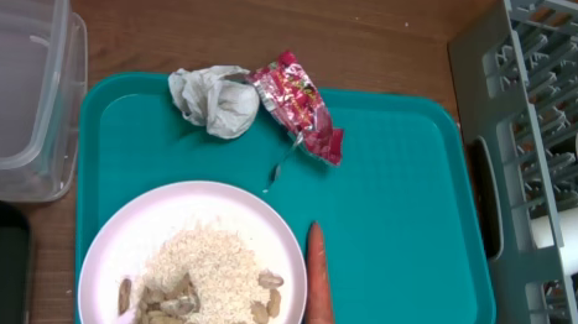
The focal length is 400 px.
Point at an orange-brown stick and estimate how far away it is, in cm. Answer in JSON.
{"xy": [319, 319], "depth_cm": 37.2}
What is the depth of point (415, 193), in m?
0.48
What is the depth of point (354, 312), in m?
0.41
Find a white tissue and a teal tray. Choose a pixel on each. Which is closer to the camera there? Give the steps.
White tissue: pixel (215, 102), depth ~ 35.9 cm
Teal tray: pixel (389, 202), depth ~ 46.1 cm
Comparison: 35.9 < 46.1
Closer: white tissue
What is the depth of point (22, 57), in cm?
35.8
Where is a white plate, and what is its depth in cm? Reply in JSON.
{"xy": [166, 209], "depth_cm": 35.8}
